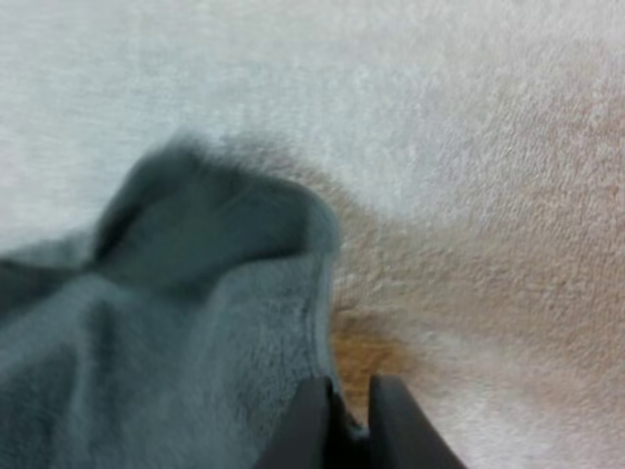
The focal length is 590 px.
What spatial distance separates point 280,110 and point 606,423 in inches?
9.40

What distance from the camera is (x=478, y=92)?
0.316 meters

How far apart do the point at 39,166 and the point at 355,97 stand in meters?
0.189

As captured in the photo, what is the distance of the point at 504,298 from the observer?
31.6 cm

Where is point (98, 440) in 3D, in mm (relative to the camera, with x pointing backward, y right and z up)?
(-315, -116, -103)

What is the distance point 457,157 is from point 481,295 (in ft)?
0.245

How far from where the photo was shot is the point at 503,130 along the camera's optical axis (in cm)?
31.5

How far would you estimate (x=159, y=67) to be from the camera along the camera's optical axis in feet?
1.114

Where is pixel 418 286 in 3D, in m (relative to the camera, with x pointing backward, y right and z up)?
(-0.323, 0.054, -0.024)

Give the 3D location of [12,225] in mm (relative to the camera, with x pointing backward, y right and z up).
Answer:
(-355, -182, 11)

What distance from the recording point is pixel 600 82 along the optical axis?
0.308 m

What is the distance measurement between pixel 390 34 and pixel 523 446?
0.752ft

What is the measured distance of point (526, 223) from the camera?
1.032 feet

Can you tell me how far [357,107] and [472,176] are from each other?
0.072m

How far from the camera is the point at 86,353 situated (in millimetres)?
322

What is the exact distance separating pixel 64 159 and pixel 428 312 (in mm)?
226

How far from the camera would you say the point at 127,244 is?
33.0 cm

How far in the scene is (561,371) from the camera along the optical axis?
31.2 cm
